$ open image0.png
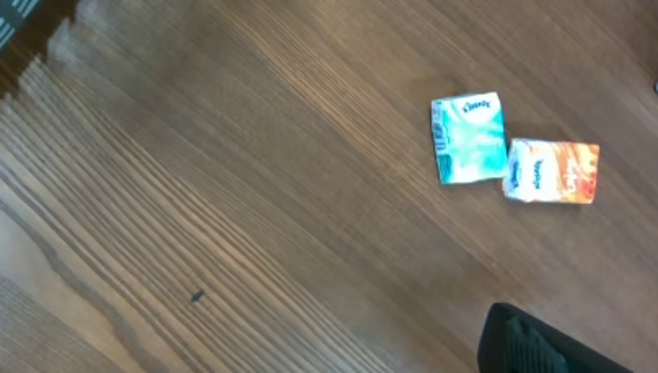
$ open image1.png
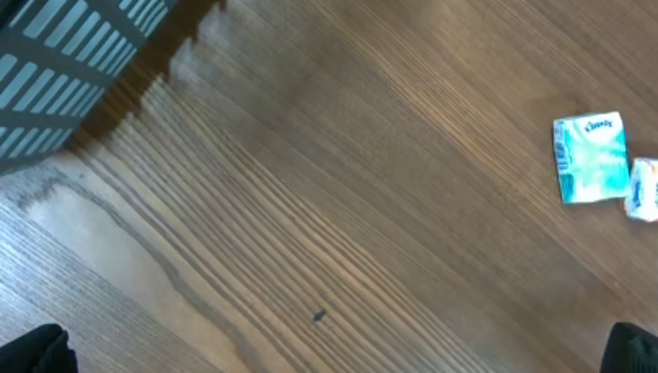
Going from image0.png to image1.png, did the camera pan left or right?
Left.

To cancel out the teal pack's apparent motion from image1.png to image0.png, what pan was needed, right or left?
Left.

